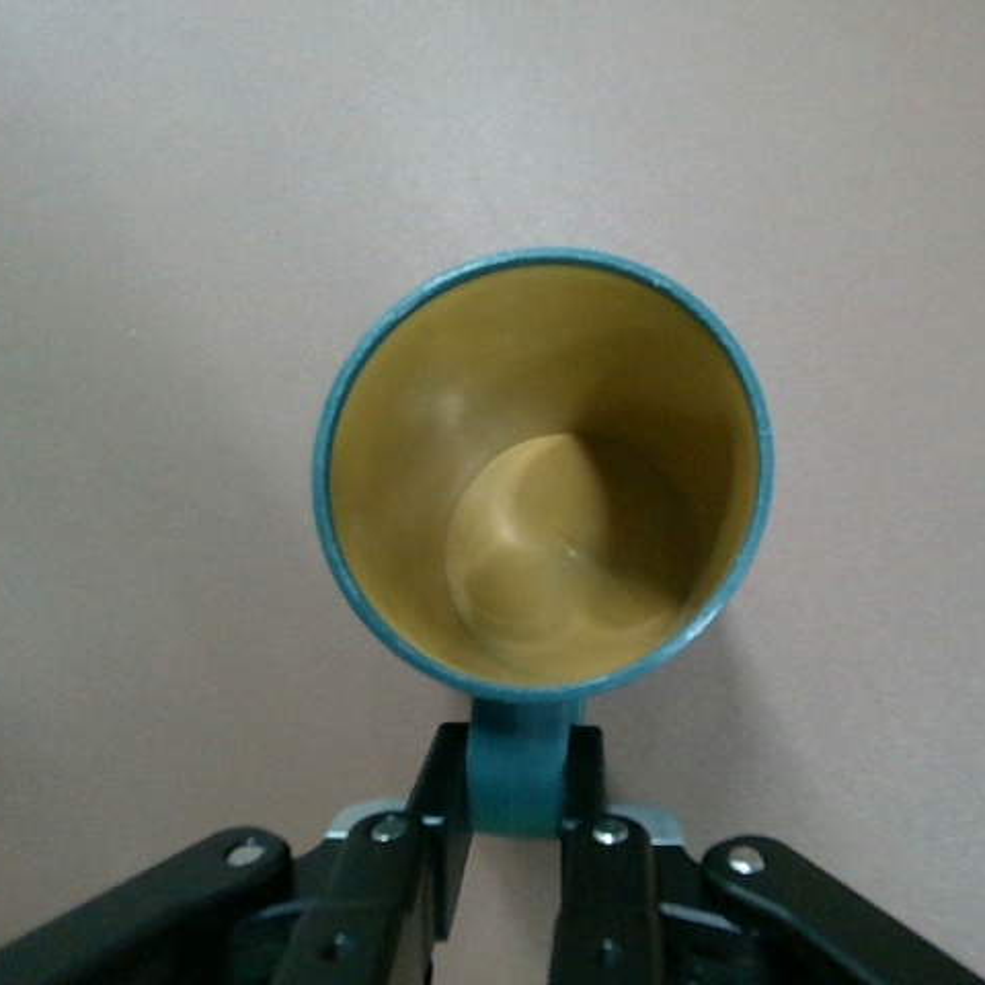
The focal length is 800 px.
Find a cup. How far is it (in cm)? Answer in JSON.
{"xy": [542, 470], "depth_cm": 23.7}
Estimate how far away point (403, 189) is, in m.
0.274
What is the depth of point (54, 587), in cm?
24.6
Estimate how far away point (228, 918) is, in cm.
10.2
